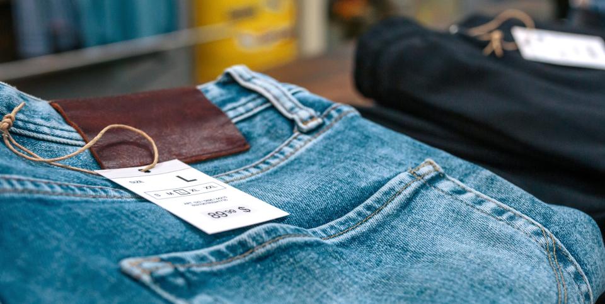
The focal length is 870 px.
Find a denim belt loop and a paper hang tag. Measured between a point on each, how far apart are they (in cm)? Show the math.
Denim belt loop: pixel (276, 97), depth ≈ 37.7 cm
Paper hang tag: pixel (195, 197), depth ≈ 31.4 cm
Difference across the image ≈ 4.8 cm
Depth difference = 37.7 - 31.4 = 6.3 cm
Distance = √(difference across the image² + depth difference²) = √(4.8² + 6.3²) = 7.9 cm
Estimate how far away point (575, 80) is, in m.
0.457
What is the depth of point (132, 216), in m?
0.292
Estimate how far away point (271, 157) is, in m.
0.355
